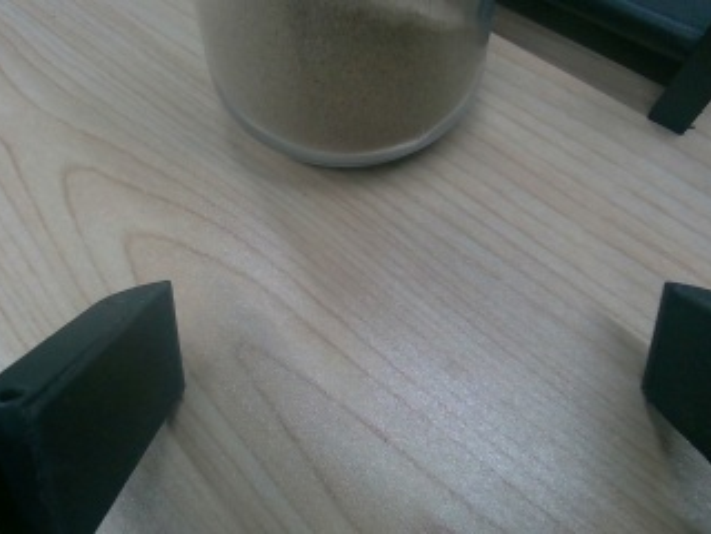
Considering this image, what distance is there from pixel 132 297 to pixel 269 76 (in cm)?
7.3

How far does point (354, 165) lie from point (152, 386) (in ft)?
0.30

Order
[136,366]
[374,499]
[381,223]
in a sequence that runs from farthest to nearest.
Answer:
[381,223], [374,499], [136,366]

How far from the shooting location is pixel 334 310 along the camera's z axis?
0.455 feet

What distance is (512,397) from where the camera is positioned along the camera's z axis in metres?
0.13

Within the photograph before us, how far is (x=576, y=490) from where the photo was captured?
11.7cm

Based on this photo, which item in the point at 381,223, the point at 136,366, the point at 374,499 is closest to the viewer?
the point at 136,366

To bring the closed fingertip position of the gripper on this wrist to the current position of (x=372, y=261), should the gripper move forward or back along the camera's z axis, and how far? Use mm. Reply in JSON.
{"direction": "forward", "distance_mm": 33}

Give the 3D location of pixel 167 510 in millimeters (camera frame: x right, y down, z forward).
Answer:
(-38, 49, 98)

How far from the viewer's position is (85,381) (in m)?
0.07

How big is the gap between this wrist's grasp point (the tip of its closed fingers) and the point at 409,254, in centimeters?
3.5

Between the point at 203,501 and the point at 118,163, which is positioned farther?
the point at 118,163

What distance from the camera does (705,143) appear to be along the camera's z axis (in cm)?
16.0

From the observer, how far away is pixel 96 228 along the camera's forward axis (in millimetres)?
151

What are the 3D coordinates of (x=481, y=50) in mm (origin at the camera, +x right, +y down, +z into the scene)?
(37, -64, 142)

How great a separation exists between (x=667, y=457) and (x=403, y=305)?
0.254 feet

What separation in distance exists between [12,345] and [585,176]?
179mm

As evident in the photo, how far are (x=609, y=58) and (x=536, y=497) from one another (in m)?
0.15

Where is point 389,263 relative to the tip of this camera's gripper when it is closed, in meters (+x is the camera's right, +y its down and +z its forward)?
(-0.001, -0.007, 0.032)

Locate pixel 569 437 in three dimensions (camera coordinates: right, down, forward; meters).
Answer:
(0.055, 0.044, 0.122)

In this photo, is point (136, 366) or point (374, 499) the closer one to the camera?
point (136, 366)

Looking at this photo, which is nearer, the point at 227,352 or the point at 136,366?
the point at 136,366

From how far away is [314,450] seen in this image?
123mm

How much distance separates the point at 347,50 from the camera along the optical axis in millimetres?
117

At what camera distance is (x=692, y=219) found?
0.15 metres

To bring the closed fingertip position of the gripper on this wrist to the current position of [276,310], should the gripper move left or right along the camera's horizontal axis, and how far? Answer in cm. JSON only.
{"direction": "left", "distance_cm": 3.4}

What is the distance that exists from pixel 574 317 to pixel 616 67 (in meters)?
0.10
